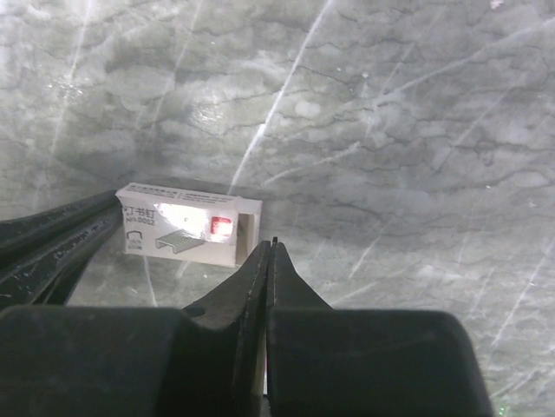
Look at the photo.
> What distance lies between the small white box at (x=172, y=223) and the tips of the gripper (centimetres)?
roughly 4.5 cm
